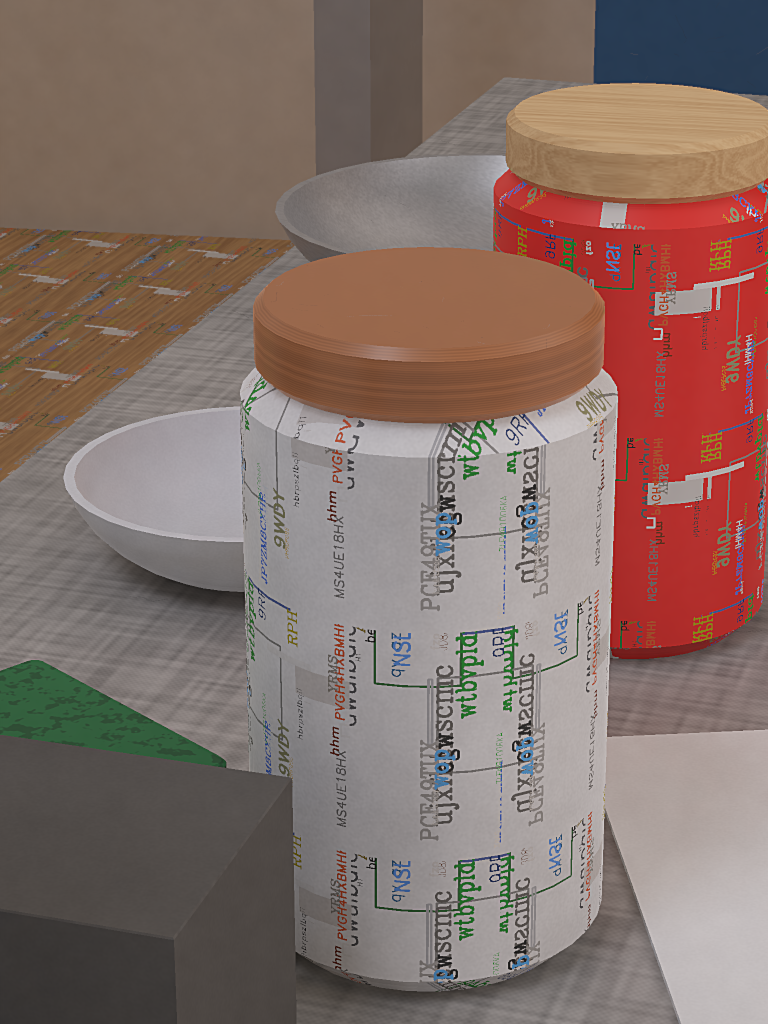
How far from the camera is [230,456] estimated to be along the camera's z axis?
794 millimetres

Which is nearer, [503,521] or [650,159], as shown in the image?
[503,521]

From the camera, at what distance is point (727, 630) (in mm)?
699

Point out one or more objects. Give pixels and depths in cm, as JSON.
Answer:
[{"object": "jar", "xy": [673, 332], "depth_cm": 65.8}]

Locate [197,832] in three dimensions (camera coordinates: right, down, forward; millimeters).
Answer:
(-34, 59, 488)

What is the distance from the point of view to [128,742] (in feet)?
1.911

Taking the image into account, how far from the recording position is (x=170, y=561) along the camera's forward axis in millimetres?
714

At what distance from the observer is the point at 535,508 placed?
509mm

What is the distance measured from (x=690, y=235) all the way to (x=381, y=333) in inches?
6.58

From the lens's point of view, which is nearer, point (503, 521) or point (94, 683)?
point (503, 521)

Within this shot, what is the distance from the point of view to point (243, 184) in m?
4.151

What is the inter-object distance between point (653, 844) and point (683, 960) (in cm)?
4.9

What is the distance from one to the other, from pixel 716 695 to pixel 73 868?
247mm

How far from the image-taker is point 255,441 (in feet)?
1.709

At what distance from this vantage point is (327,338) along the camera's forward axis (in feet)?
1.646

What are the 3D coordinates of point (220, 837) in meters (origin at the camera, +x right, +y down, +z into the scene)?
(-0.030, 0.060, 0.486)

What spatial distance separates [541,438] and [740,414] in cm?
18.2
